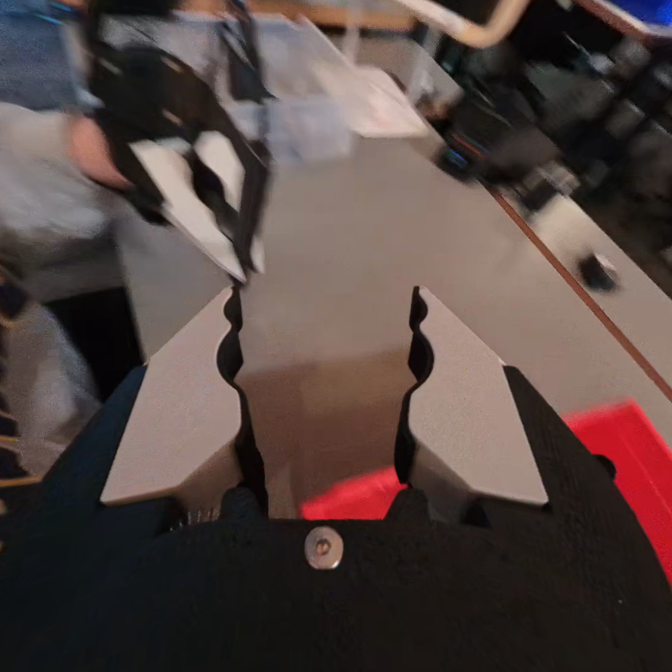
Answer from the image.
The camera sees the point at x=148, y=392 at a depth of 8 cm.
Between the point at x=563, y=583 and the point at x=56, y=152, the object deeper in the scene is the point at x=56, y=152.
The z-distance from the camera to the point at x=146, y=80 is 21 cm.
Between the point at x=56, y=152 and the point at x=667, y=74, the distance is 257 cm.
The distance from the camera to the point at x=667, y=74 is 161 cm.
